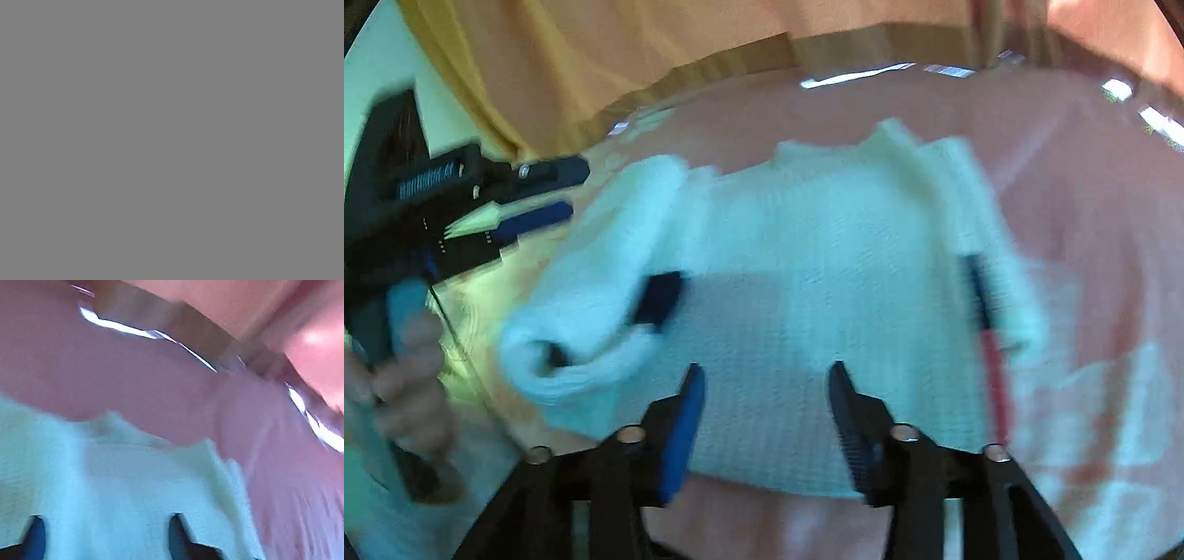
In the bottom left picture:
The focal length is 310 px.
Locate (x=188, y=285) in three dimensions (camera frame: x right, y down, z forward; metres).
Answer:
(0.032, -0.205, 0.446)

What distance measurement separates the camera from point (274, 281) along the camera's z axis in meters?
0.45

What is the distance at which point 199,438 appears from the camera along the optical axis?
0.40 m

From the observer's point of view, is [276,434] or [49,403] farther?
[276,434]

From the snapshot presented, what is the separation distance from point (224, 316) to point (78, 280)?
0.25 m

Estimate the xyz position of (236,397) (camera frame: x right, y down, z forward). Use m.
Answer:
(0.114, -0.040, 0.535)

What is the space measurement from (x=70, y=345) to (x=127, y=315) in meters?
0.12

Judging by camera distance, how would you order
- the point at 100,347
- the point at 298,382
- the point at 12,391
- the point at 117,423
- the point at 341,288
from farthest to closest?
1. the point at 298,382
2. the point at 341,288
3. the point at 100,347
4. the point at 117,423
5. the point at 12,391

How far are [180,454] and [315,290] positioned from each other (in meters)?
0.39

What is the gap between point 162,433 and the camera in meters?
0.36

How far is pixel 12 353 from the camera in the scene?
0.29 meters

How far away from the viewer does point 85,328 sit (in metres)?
0.40

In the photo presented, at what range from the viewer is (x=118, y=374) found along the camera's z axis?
0.38m

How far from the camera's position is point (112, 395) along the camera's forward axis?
13.59 inches

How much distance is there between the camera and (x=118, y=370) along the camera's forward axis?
38.3 centimetres

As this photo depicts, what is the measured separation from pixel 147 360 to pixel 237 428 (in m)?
0.17

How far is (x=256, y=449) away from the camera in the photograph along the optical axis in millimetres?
474

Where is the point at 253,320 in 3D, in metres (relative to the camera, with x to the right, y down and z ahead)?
(0.145, -0.170, 0.503)

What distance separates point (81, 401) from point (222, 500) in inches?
7.11

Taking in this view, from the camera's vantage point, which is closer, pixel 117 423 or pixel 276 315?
pixel 117 423

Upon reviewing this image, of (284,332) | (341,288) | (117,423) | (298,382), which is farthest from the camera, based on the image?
(298,382)

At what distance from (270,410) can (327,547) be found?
28.1 cm

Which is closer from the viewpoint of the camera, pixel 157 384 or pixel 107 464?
pixel 107 464
